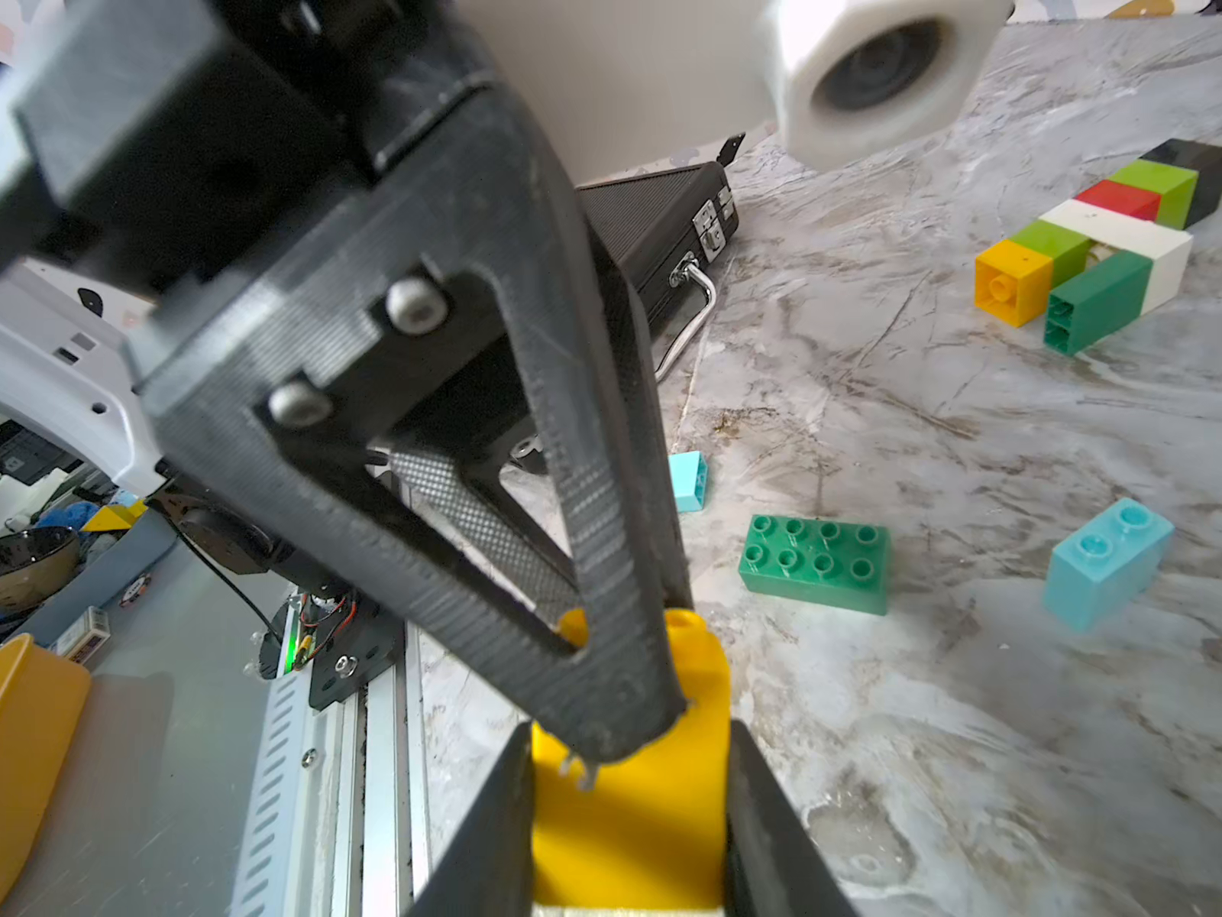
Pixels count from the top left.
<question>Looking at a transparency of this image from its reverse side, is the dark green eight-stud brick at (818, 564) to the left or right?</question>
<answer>Left.</answer>
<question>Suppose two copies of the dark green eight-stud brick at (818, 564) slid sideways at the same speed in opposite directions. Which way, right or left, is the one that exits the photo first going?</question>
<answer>Right.</answer>
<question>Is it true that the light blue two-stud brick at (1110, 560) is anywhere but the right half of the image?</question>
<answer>No.</answer>
